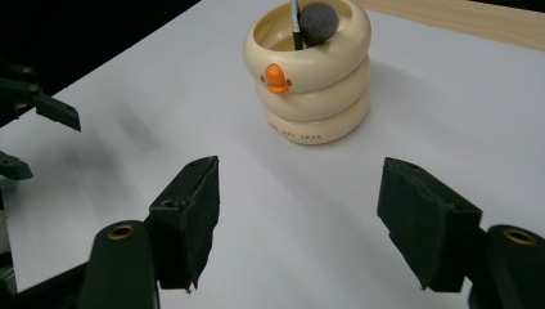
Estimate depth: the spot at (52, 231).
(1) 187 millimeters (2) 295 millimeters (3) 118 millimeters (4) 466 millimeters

(2)

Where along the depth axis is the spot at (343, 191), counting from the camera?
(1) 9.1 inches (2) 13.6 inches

(1)

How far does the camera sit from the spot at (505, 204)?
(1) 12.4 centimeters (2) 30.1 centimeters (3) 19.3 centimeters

(3)

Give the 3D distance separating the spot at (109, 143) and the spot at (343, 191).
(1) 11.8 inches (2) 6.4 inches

(1)

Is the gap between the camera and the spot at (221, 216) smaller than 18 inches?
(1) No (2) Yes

(2)

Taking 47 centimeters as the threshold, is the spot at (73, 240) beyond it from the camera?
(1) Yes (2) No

(2)

